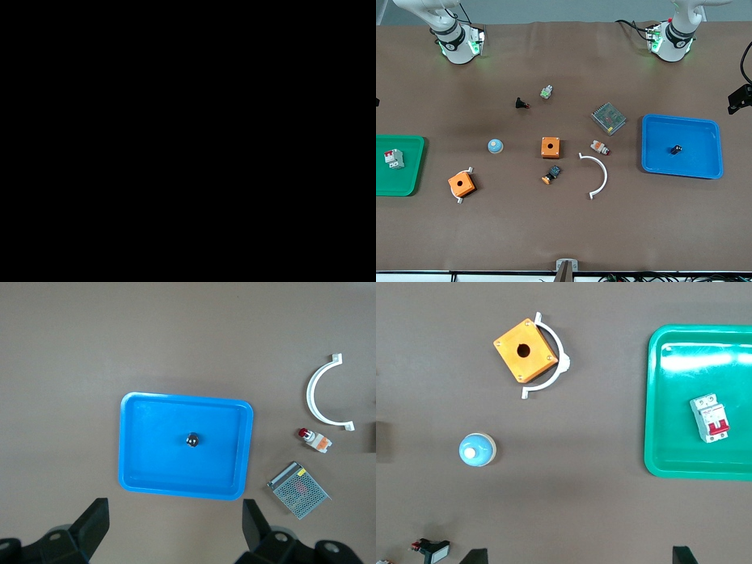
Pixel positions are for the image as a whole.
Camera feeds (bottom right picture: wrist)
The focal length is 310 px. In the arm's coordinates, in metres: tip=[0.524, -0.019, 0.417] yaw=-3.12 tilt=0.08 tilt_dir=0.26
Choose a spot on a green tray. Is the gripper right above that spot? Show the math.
Green tray: pixel (664, 454)
Going straight down, the gripper lands at: (609, 441)
Error right in the picture ≈ 0.100 m
Error up in the picture ≈ -0.025 m
Picture right, in the arm's axes = (cos(yaw), sin(yaw)) = (cos(-3.12), sin(-3.12)) = (-1.000, -0.022)
Picture up, in the arm's axes = (-sin(yaw), cos(yaw)) = (0.022, -1.000)
Move = error right × picture right + error up × picture up = 0.100 × (-1.000, -0.022) + (-0.025) × (0.022, -1.000) = (-0.101, 0.023) m
New position = tip + move = (0.524, -0.019) + (-0.101, 0.023) = (0.423, 0.004) m
Distance to move = √((-0.101)² + 0.023²) = 0.104 m
Lined up (within 0.02 m)? 0.104 ≥ 0.02, so no
